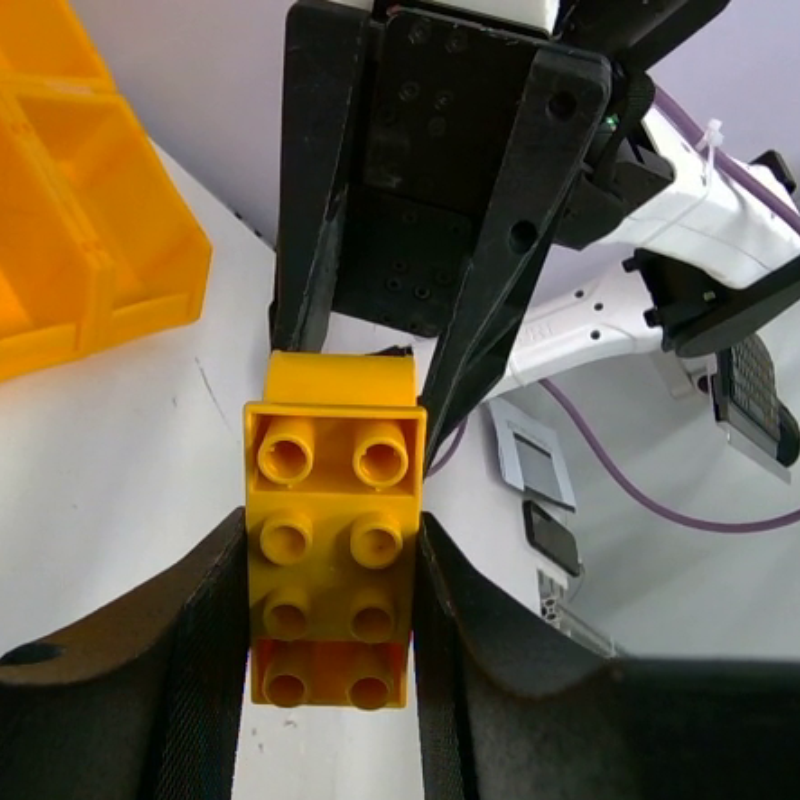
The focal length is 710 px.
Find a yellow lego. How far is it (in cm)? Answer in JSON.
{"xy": [334, 437], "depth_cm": 12.4}
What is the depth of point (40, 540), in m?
0.447
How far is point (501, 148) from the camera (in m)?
0.188
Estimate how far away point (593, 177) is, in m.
0.293
